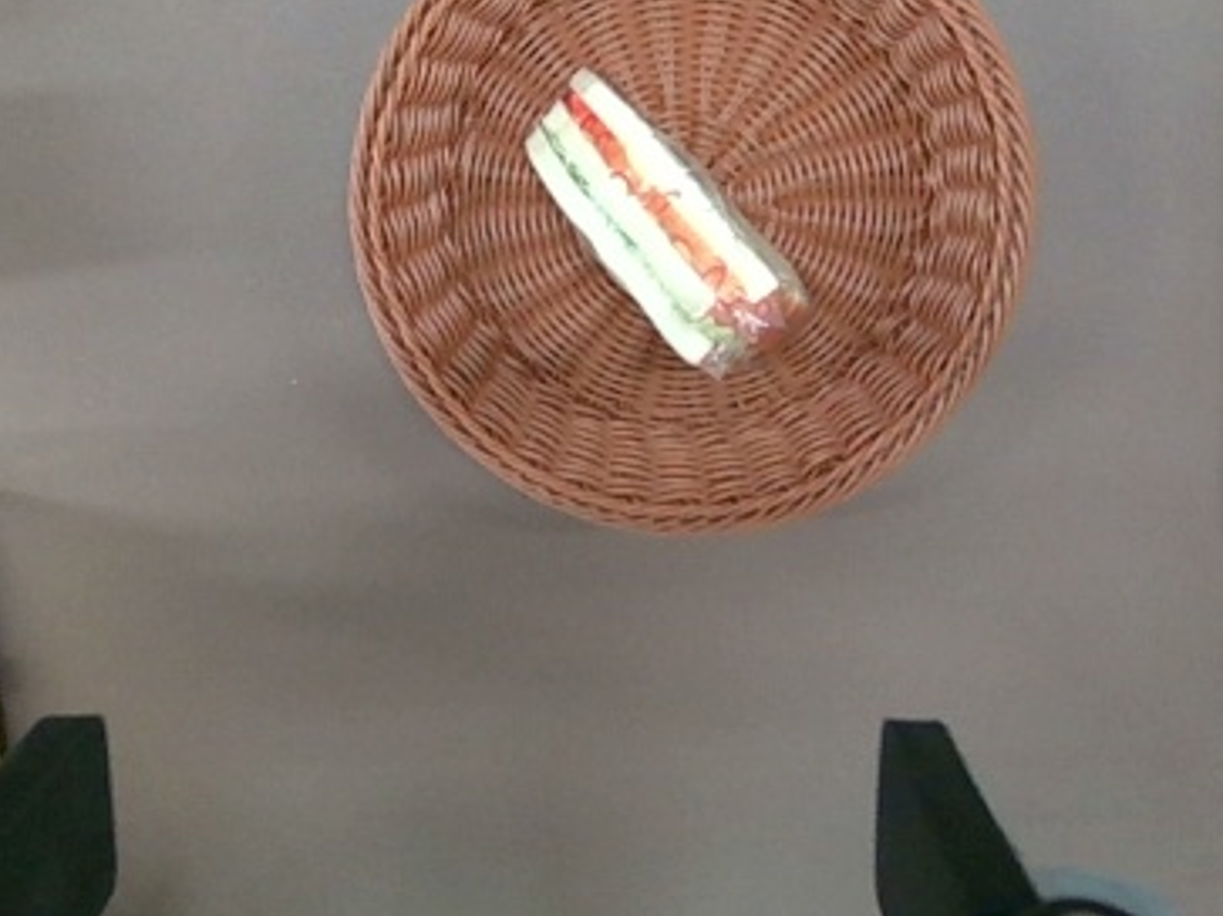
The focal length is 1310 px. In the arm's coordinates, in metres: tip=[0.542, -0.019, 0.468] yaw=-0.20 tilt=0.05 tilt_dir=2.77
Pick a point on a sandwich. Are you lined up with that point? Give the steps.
Sandwich: at (672, 227)
Going straight down, the gripper lands at: (616, 275)
Offset right in the image ≈ 0.025 m
Offset up in the image ≈ 0.032 m
Image right, in the arm's axes = (cos(yaw), sin(yaw)) = (cos(-0.20), sin(-0.20)) = (0.980, -0.199)
Image up, in the arm's axes = (-sin(yaw), cos(yaw)) = (0.199, 0.980)
Move = offset right · image right + offset up · image up = 0.025 · (0.980, -0.199) + 0.032 · (0.199, 0.980) = (0.031, 0.026) m
New position = tip + move = (0.542, -0.019) + (0.031, 0.026) = (0.573, 0.007) m
Length of the move = √(0.031² + 0.026²) = 0.040 m
Lined up (within 0.02 m)? 0.040 ≥ 0.02, so no
